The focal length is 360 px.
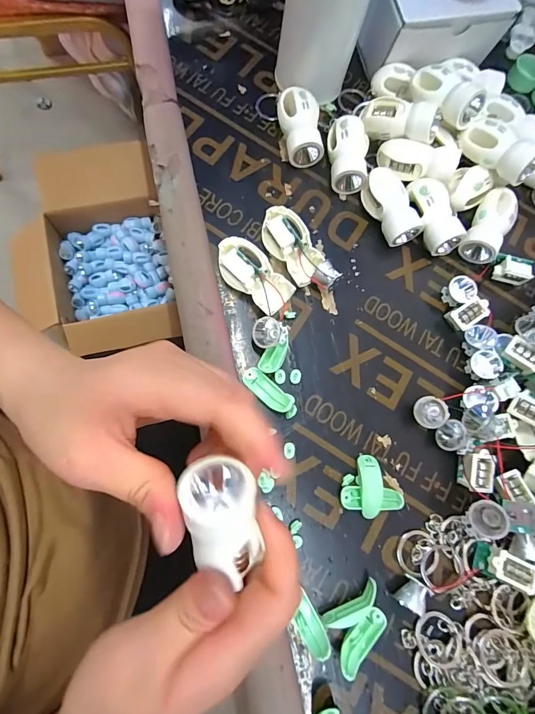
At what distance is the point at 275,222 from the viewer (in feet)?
0.92

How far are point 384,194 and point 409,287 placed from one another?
0.08 meters

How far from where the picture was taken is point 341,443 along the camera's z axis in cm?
27.0

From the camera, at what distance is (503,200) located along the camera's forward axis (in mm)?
300

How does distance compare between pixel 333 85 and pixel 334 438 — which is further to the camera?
pixel 333 85

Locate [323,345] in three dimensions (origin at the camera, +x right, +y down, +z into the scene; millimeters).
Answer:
(45, -10, 286)

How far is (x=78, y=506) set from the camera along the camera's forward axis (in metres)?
0.28

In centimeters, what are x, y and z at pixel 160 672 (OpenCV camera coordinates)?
(-4.1, 12.1, 14.2)

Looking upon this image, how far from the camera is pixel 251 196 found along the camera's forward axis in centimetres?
30.9

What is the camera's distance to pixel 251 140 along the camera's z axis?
32.0cm

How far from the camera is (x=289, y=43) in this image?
0.32m

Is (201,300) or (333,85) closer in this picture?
(201,300)

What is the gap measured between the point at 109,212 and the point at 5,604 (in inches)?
34.67

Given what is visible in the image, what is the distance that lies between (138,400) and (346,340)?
186 mm

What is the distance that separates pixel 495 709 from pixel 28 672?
1.026 ft

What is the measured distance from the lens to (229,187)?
0.31 metres

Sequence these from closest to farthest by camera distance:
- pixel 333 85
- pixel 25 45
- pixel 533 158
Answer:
pixel 533 158 → pixel 333 85 → pixel 25 45

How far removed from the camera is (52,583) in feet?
0.89

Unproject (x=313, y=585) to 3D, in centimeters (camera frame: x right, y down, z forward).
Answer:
(3.1, 15.3, 24.6)

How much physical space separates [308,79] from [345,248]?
16.8 centimetres

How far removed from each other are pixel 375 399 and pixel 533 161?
0.23 meters

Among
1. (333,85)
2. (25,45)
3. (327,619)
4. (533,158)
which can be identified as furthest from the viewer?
(25,45)

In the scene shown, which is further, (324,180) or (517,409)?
(324,180)
